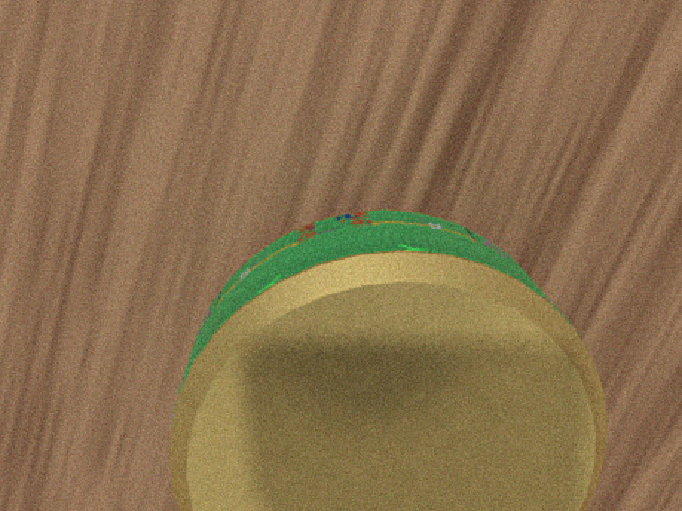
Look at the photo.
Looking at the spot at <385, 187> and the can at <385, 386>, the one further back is the spot at <385, 187>.
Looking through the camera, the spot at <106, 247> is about 14.8 centimeters away.
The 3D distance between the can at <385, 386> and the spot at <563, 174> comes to 6.3 centimeters.
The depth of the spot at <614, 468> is 17.6 centimeters.
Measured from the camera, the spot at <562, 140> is 14.6 centimeters away.
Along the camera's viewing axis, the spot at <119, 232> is 14.7 centimeters out.
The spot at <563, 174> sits 14.9 centimeters from the camera.
